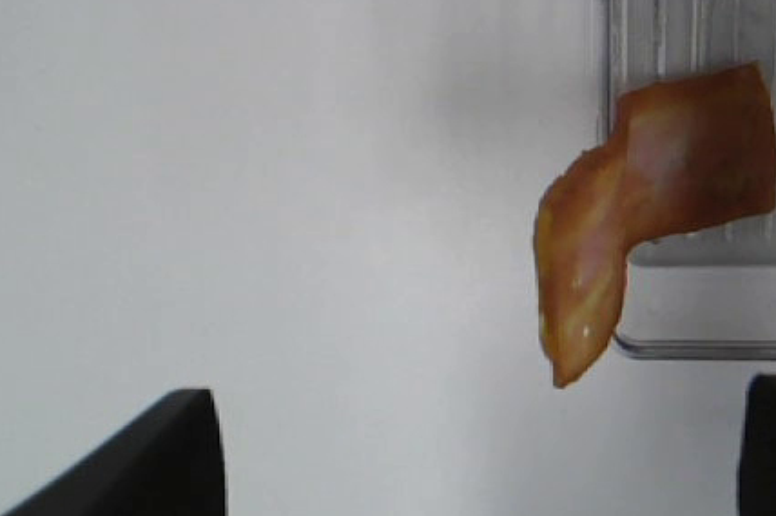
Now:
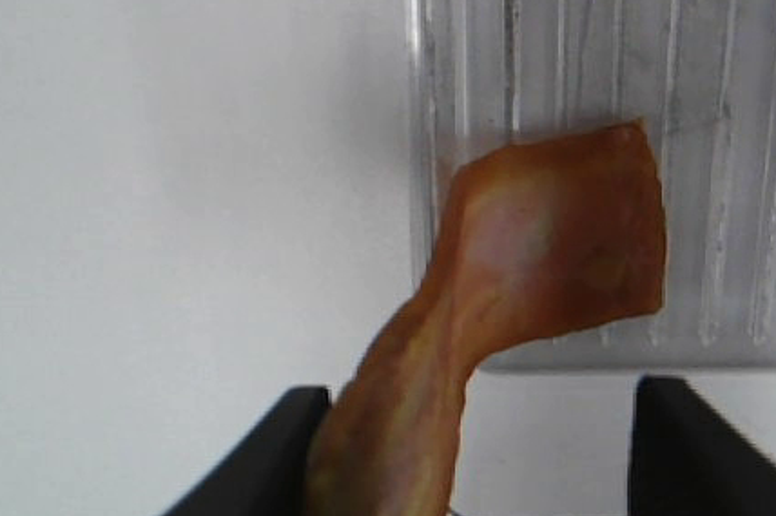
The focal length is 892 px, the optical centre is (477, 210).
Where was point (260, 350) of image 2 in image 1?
[467, 245]
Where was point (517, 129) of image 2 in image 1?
[662, 72]
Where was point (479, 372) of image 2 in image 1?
[633, 256]
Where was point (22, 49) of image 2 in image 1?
[318, 23]
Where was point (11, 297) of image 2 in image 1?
[296, 203]
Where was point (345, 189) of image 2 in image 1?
[534, 120]
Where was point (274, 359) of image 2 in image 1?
[478, 252]
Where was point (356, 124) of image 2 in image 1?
[544, 71]
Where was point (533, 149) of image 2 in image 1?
[675, 85]
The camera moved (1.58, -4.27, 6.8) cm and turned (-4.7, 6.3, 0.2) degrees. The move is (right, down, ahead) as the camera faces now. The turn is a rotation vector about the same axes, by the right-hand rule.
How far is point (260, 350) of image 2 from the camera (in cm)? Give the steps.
Match in image 1: (467, 245)
Lens distortion: small
With the camera's turn undone = (467, 245) rotated by (4.7, -6.3, -0.2) degrees = (368, 172)
Parallax in y = 172 - 350 = -178 px
Pixels from centre = 172 - 210 = -38 px
Depth = (focal length * move down - pixels from centre * move ahead) / parallax = (892 * (-4.27) - (-38) * 6.8) / (-178) = (-3808.84 - (-258.4)) / (-178) = -3550.44 / (-178) = 19.9 cm
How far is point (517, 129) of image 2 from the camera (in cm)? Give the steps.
Match in image 1: (662, 72)
Lens distortion: small
With the camera's turn undone = (662, 72) rotated by (4.7, -6.3, -0.2) degrees = (563, -2)
Parallax in y = -2 - 129 = -131 px
Pixels from centre = -2 - 210 = -212 px
Depth = (focal length * move down - pixels from centre * move ahead) / parallax = (892 * (-4.27) - (-212) * 6.8) / (-131) = (-3808.84 - (-1441.6)) / (-131) = -2367.24 / (-131) = 18.1 cm
